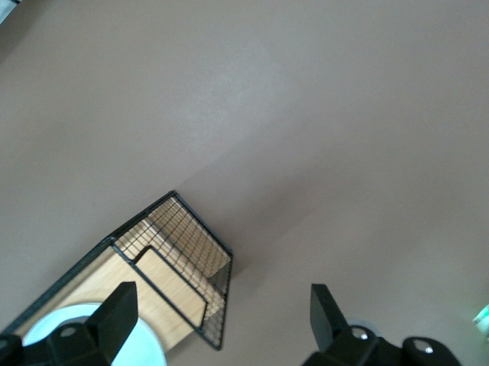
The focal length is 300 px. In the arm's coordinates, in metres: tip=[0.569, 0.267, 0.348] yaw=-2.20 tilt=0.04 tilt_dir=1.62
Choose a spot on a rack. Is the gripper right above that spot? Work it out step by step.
Rack: at (164, 278)
Spot straight below the gripper: (244, 189)
Gap right in the picture ≈ -0.098 m
Gap up in the picture ≈ -0.088 m
Picture right, in the arm's axes = (cos(yaw), sin(yaw)) = (cos(-2.20), sin(-2.20)) = (-0.589, -0.808)
Picture up, in the arm's axes = (-sin(yaw), cos(yaw)) = (0.808, -0.589)
Move = gap right * picture right + gap up * picture up = -0.098 * (-0.589, -0.808) + (-0.088) * (0.808, -0.589) = (-0.013, 0.131) m
New position = tip + move = (0.569, 0.267) + (-0.013, 0.131) = (0.556, 0.398) m
Distance to move = sqrt((-0.013)^2 + 0.131^2) = 0.132 m
Lined up (within 0.02 m)? 0.132 >= 0.02, so no
